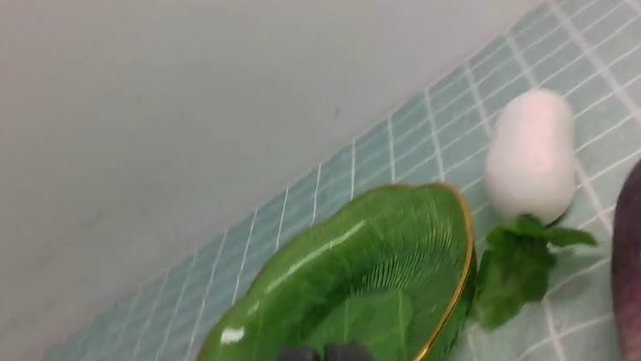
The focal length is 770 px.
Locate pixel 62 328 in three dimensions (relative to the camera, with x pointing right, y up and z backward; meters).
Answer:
(-0.324, -0.186, -0.956)

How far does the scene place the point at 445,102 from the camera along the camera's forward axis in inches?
28.75

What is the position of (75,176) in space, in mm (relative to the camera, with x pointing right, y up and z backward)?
(-271, 5, -844)

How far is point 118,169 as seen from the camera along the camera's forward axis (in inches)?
33.24

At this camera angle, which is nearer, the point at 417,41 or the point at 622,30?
the point at 622,30

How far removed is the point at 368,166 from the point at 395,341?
0.277 m

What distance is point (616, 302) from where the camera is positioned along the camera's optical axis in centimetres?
35.1

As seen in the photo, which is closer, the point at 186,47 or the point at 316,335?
the point at 316,335

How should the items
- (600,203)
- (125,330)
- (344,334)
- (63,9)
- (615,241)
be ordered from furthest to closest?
(125,330), (63,9), (344,334), (600,203), (615,241)

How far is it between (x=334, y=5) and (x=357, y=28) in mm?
32

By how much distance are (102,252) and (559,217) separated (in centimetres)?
59.3

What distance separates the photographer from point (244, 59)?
77.9cm

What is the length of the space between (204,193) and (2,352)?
0.362 metres

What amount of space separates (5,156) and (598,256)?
63.8 cm

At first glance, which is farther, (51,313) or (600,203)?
(51,313)

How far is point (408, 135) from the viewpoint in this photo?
0.732m

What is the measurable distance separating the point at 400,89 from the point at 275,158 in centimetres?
15.6

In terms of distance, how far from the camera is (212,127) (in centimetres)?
82.1

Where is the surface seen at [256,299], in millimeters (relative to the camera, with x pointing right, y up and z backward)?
(-50, -94, -604)

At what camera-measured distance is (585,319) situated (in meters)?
0.399

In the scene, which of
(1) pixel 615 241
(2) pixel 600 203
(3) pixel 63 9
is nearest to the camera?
(1) pixel 615 241

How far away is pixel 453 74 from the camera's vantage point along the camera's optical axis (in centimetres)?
76.7

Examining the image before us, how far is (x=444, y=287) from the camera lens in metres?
0.498
